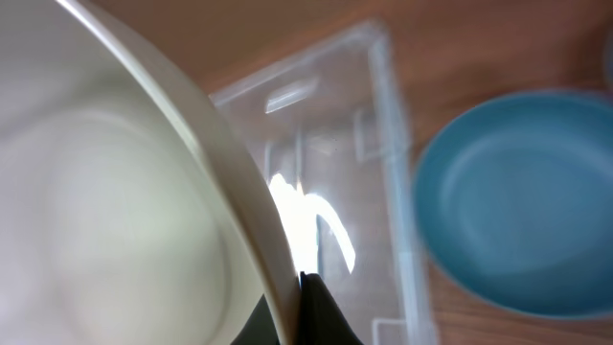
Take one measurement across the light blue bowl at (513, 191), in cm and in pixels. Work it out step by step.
Physical size ≈ 20.1 cm
Opposite edges: (513, 95), (513, 310)
Size in the image = 310 - 95 = 215 px
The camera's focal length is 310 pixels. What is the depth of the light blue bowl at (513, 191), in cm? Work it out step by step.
Depth = focal length × physical size / size in the image = 310 × 20.1 / 215 = 29.0 cm
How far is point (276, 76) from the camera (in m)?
0.386
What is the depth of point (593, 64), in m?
0.306
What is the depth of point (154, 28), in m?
0.589
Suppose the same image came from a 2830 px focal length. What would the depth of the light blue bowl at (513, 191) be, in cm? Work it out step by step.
Depth = focal length × physical size / size in the image = 2830 × 20.1 / 215 = 264.6 cm
